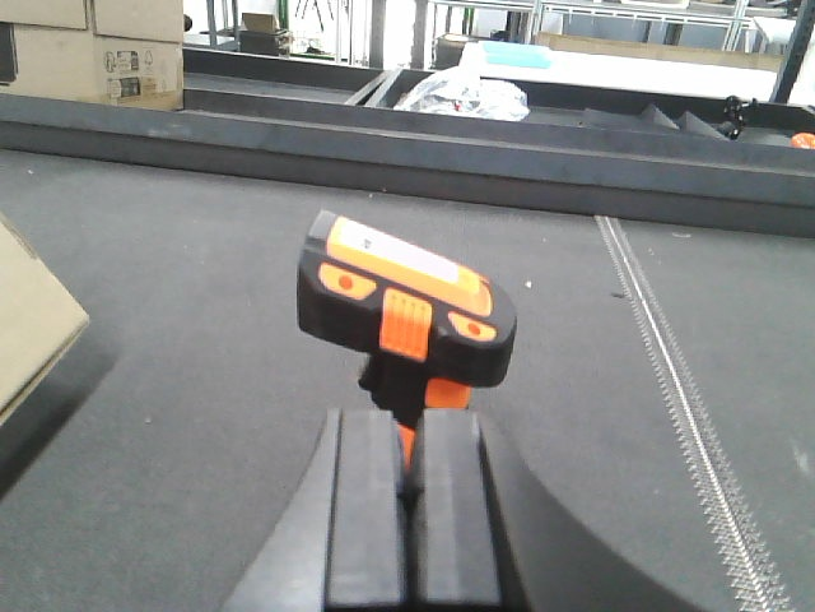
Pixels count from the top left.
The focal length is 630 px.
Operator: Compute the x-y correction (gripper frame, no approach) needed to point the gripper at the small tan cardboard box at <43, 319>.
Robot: Go 221 mm left and 87 mm down.
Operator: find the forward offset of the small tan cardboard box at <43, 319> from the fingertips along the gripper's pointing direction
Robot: Roughly 258 mm.
